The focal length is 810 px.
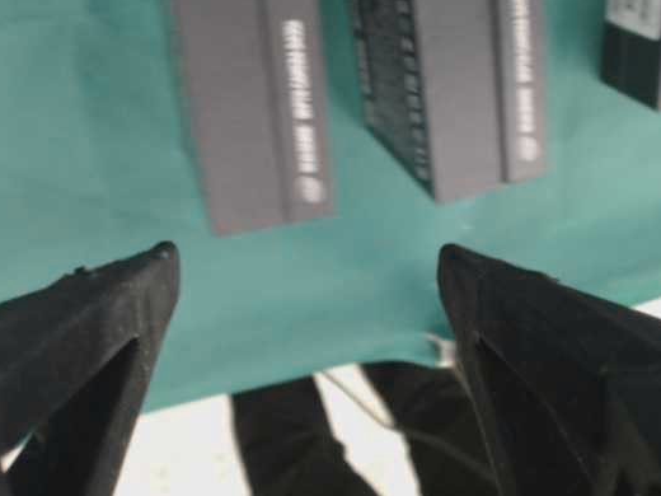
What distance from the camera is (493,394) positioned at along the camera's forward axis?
0.450 feet

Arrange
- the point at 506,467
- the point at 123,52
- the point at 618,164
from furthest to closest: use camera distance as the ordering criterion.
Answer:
1. the point at 618,164
2. the point at 123,52
3. the point at 506,467

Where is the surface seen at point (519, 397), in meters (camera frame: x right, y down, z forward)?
(0.031, 0.025, 0.136)

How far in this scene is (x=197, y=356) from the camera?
1.483 feet

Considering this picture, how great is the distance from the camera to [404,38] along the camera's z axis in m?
0.325

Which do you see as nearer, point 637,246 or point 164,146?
point 164,146

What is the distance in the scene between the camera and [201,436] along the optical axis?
1.403 meters

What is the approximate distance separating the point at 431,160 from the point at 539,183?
0.507 ft

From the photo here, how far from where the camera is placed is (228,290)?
1.441ft

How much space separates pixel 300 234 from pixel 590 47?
18.7cm

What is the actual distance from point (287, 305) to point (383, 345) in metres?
0.069

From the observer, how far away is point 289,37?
29.3cm

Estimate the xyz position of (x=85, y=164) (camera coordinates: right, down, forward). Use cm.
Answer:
(-11.6, -4.0, 38.0)

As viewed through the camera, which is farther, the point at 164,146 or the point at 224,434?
the point at 224,434

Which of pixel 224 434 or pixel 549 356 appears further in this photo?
pixel 224 434

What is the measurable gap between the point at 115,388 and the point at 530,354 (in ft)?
0.227

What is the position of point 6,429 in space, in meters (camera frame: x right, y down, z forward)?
(-0.038, 0.021, 0.095)

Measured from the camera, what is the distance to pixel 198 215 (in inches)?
16.25

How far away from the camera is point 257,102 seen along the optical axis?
11.82 inches

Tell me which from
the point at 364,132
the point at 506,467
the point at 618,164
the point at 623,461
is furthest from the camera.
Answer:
the point at 618,164

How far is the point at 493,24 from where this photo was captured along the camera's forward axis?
318mm
